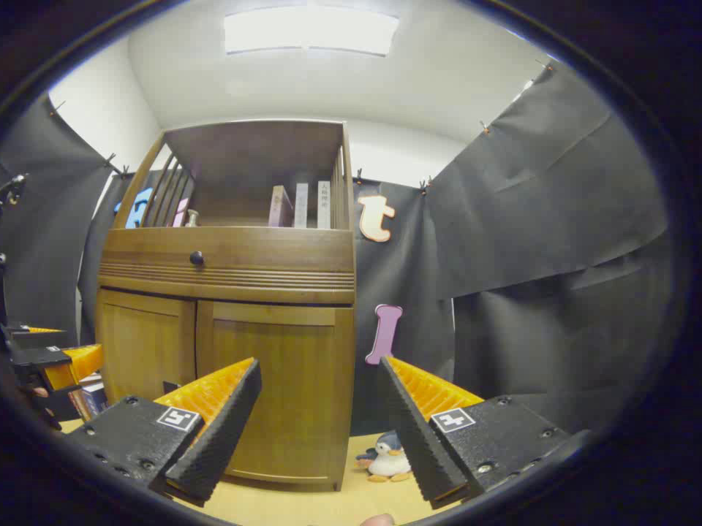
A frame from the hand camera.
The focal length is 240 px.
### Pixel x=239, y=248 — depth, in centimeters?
approximately 37.2 centimeters

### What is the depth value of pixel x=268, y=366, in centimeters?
approximately 32.9 centimeters

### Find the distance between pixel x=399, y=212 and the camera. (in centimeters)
approximately 114.2 centimeters

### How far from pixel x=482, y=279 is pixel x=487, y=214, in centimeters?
approximately 27.1 centimeters

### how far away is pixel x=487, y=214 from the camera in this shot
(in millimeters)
approximately 756 millimeters

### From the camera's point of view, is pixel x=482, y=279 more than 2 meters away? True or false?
false

